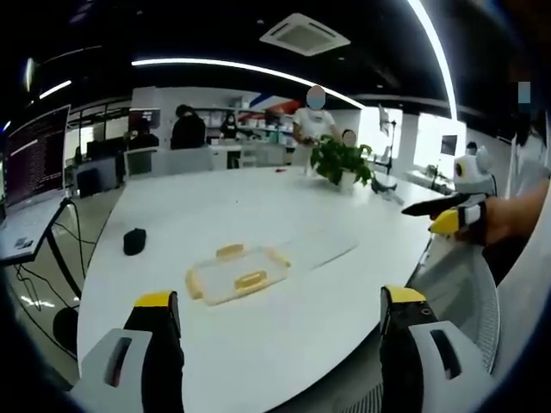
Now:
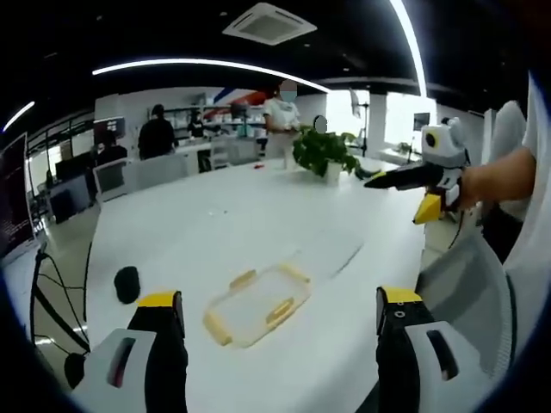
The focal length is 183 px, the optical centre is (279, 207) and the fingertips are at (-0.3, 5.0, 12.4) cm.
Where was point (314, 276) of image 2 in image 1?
[296, 263]
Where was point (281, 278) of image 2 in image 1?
[265, 258]
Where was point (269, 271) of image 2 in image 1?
[256, 251]
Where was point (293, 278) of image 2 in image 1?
[275, 260]
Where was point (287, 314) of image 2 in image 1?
[259, 286]
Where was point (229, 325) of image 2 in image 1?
[203, 284]
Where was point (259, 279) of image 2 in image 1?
[246, 255]
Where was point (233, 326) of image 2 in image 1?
[207, 286]
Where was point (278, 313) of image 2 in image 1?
[247, 282]
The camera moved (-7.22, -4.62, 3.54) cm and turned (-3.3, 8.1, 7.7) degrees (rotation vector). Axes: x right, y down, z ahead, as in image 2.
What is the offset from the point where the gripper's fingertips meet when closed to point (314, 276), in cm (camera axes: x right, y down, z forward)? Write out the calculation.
Same point in image 1: (296, 263)
Lens distortion: small
Without the rotation = (296, 263) rotated by (3.3, -8.1, -7.7) degrees = (277, 250)
Parallax in x = 277 - 314 = -37 px
Pixels from centre = 277 - 279 = -2 px
Depth = (focal length · move right - pixels from centre · move ahead) / parallax = (183 · (-7.22) - (-2) · 3.54) / (-37) = (-1321.26 - (-7.08)) / (-37) = -1314.18 / (-37) = 35.5 cm
Right of the camera ≈ 7.2 cm
Down from the camera ≈ 14.3 cm
Offset = (right, down, depth) - fingertips = (7.2, 14.3, 35.5) - (-0.3, 5.0, 12.4) = (7.5, 9.3, 23.1) cm
Would the fingertips close on that exact spot? no
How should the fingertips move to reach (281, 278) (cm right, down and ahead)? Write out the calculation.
Same point in image 1: (265, 258)
Lens distortion: small
Without the rotation = (265, 258) rotated by (3.3, -8.1, -7.7) degrees = (245, 251)
Parallax in x = 245 - 281 = -36 px
Pixels from centre = 245 - 279 = -34 px
Depth = (focal length · move right - pixels from centre · move ahead) / parallax = (183 · (-7.22) - (-34) · 3.54) / (-36) = (-1321.26 - (-120.36)) / (-36) = -1200.9 / (-36) = 33.4 cm
Right of the camera ≈ 0.4 cm
Down from the camera ≈ 13.6 cm
Offset = (right, down, depth) - fingertips = (0.4, 13.6, 33.4) - (-0.3, 5.0, 12.4) = (0.7, 8.6, 21.0) cm
Would the fingertips close on that exact spot? no
